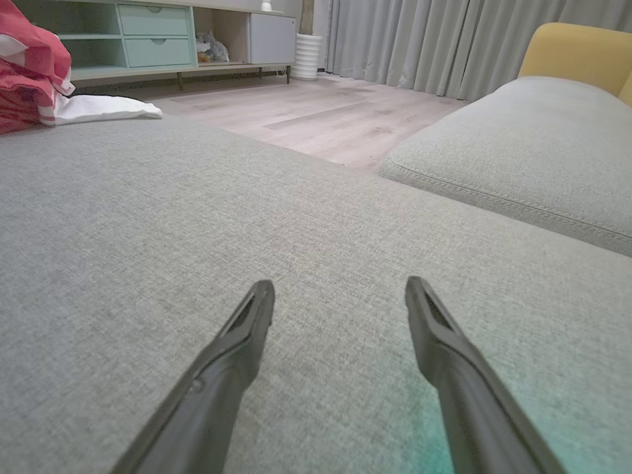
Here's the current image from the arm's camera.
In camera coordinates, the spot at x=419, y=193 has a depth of 25.0 centimeters.
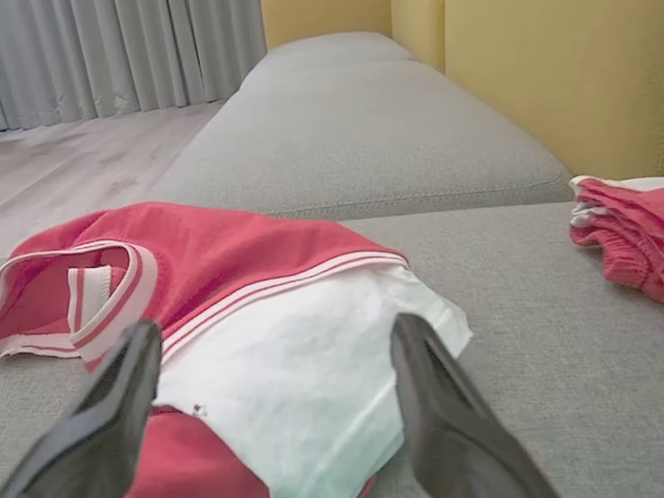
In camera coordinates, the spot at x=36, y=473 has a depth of 6.8 centimeters.
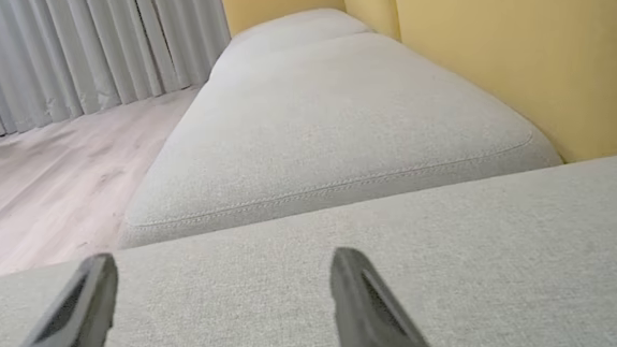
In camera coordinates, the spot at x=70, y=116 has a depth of 381.3 centimeters.
